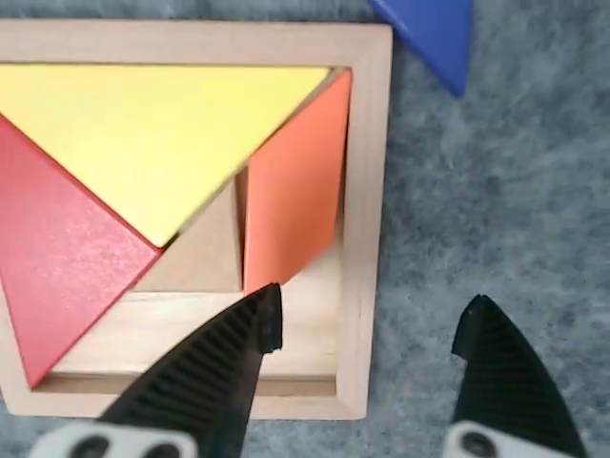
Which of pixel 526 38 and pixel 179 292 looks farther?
pixel 179 292

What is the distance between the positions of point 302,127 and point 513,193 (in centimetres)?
6.6

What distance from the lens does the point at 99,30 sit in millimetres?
112

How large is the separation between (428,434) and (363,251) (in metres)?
0.08

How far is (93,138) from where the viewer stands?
12.1 cm

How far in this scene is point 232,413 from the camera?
8.6cm

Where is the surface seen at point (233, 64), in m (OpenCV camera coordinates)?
(-0.017, -0.042, 0.114)

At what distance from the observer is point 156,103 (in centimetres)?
11.7

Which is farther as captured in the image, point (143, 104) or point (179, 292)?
point (179, 292)

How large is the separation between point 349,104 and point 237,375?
0.07 m

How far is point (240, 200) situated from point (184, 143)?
0.02 metres

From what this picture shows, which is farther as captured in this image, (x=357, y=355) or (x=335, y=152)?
(x=357, y=355)

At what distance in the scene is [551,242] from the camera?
133mm

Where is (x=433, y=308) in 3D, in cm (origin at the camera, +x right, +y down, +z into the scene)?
(4.3, 2.8, 14.2)

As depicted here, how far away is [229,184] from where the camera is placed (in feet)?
0.41

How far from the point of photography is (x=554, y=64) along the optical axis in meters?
0.12

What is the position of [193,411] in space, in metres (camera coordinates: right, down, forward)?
(-0.020, 0.035, 0.082)

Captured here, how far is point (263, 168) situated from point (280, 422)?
3.74 inches

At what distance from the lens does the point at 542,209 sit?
0.13 m

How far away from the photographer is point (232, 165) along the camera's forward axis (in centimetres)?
12.2

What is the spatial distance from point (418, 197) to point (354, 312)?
0.04m
